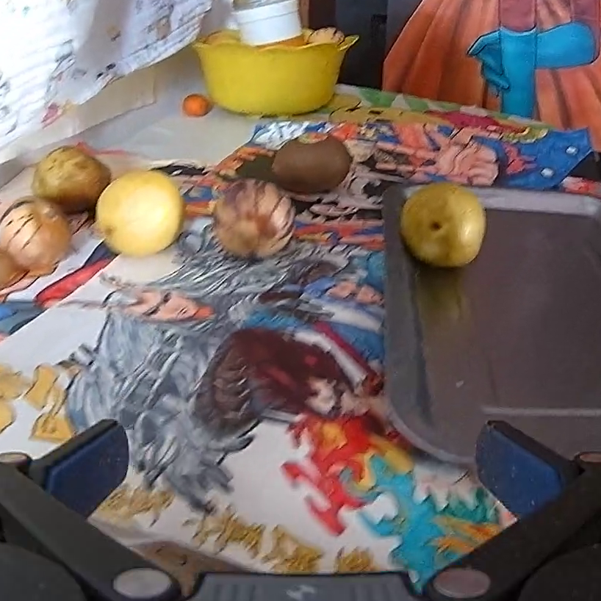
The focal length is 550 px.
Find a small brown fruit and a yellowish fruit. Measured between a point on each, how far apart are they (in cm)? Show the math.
Small brown fruit: pixel (254, 216), depth: about 32.4 cm
Yellowish fruit: pixel (140, 209), depth: about 32.3 cm
Gap across the image: about 7.1 cm
Depth gap = 32.4 - 32.3 = 0.1 cm
Distance = sqrt(gap across the image^2 + depth gap^2) = sqrt(7.1^2 + 0.1^2) = 7.1 cm
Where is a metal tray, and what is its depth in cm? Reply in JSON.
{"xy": [569, 335], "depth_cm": 28.5}
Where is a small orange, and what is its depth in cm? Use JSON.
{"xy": [197, 106], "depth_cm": 67.2}
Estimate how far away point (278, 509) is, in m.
0.172
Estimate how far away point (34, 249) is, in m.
0.307
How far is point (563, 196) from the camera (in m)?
0.429
